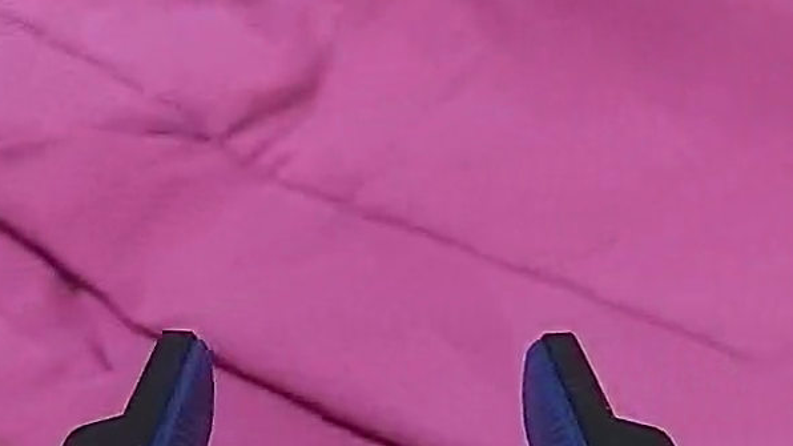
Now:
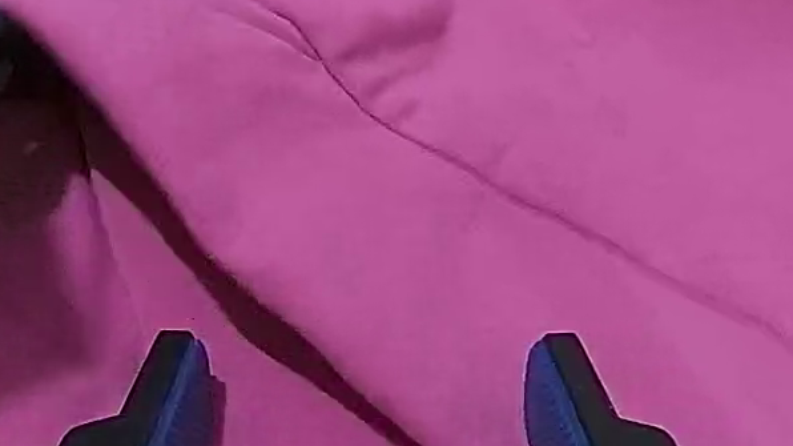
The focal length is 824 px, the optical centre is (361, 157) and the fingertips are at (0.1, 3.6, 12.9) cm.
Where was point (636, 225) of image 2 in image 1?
[479, 226]
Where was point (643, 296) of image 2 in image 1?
[488, 281]
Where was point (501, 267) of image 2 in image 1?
[366, 270]
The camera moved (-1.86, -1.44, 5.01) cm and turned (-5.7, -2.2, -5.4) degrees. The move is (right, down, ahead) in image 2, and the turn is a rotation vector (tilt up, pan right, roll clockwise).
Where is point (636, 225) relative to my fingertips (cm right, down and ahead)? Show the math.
In image 1: (479, 226)
Lens distortion: too large to triangulate
Estimated depth ≈ 14.9 cm
Right of the camera ≈ 5.2 cm
Down from the camera ≈ 1.3 cm
From the fingertips = (right, down, depth) − fingertips = (5.2, 1.3, 14.9) − (0.1, 3.6, 12.9) = (5.1, -2.3, 2.0) cm
If I closed now, would that point be between the fingertips? no
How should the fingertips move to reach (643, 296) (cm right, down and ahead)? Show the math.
In image 1: (488, 281)
Lens distortion: too large to triangulate
Estimated depth ≈ 13.9 cm
Right of the camera ≈ 5.0 cm
Down from the camera ≈ 2.5 cm
From the fingertips = (right, down, depth) − fingertips = (5.0, 2.5, 13.9) − (0.1, 3.6, 12.9) = (4.9, -1.1, 1.0) cm
If I closed now, would that point be between the fingertips? maybe
